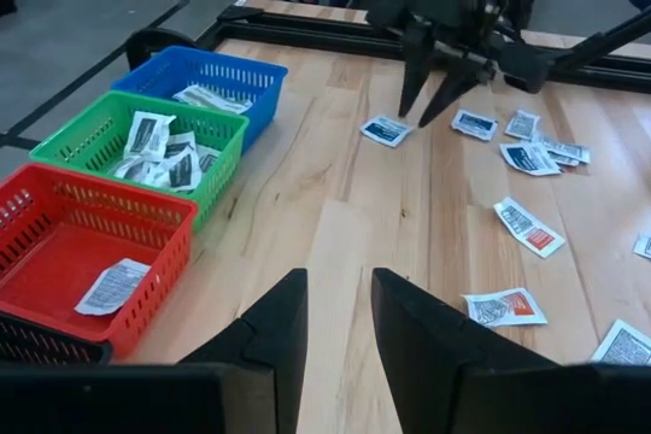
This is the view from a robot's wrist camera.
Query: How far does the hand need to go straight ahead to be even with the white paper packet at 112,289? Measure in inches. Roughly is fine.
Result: 6 in
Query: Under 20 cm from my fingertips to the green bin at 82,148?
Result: Nope
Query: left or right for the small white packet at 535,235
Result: Right
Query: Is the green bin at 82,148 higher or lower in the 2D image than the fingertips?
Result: Higher
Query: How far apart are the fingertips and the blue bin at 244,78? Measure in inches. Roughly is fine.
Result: 15 in
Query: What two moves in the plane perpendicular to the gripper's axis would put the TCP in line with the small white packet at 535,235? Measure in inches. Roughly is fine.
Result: Right: 8 in; down: 3 in
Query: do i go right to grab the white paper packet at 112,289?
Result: Nope
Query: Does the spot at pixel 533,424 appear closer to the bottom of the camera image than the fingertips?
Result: Yep
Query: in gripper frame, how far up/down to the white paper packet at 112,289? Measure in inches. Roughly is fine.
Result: Down: 4 in
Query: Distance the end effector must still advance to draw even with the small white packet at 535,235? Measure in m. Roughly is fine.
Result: 0.22 m
